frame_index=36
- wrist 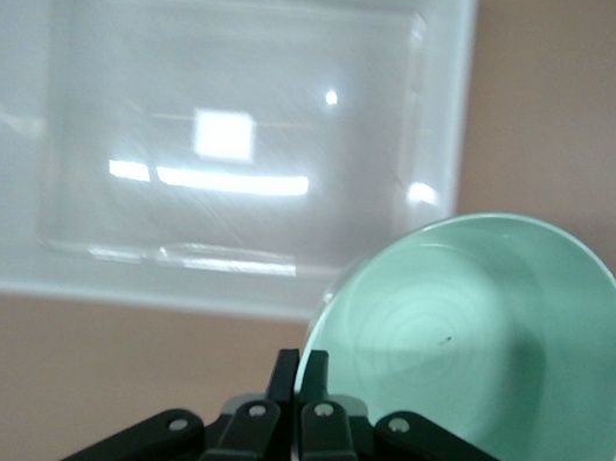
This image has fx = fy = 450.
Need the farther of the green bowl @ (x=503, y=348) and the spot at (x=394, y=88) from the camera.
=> the spot at (x=394, y=88)
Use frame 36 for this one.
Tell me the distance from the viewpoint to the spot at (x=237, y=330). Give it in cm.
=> roughly 37.7 centimetres
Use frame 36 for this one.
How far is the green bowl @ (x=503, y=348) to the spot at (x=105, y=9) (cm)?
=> roughly 37.8 centimetres
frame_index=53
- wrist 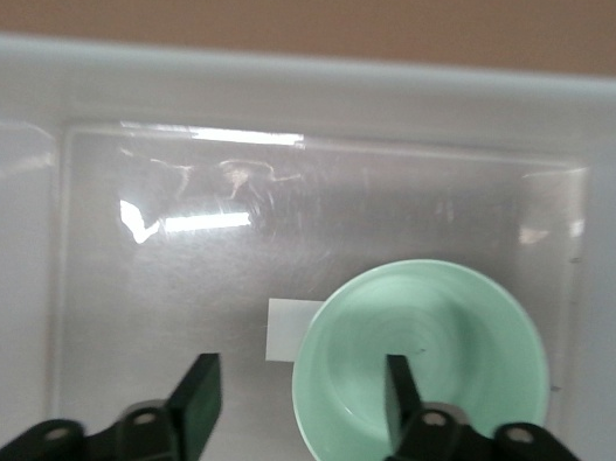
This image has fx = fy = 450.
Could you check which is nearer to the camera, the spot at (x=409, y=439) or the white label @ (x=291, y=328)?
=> the spot at (x=409, y=439)
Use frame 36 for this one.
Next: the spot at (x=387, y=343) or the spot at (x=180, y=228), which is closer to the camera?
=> the spot at (x=387, y=343)
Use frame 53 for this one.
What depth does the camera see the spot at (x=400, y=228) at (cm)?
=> roughly 25.4 centimetres
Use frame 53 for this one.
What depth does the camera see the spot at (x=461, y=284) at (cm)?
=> roughly 23.7 centimetres
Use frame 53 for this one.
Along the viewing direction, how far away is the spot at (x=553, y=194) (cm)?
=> roughly 25.2 centimetres
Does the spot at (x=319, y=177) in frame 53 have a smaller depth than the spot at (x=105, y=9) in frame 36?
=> yep
